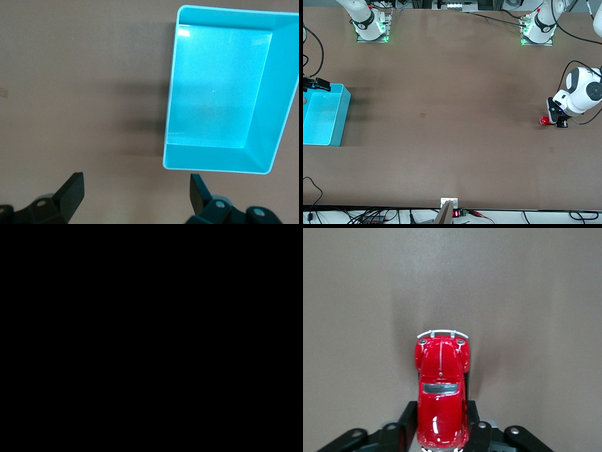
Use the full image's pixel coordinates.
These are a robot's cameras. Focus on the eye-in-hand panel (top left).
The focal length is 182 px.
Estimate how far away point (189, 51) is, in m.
0.41
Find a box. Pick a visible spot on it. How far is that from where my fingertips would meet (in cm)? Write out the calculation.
Where the fingertips would meet: pixel (138, 178), depth ≈ 16.4 cm
Box: pixel (281, 102), depth ≈ 37.2 cm
Ahead = object depth - fingertip depth = 37.2 - 16.4 = 20.8 cm
Right of the fingertips ≈ 28.2 cm
Down from the fingertips ≈ -8.0 cm
Straight-line distance = sqrt(ahead^2 + right^2 + down^2) = sqrt(20.8^2 + 28.2^2 + (-8.0)^2) = 35.9 cm
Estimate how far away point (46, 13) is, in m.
0.39
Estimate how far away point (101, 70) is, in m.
0.43
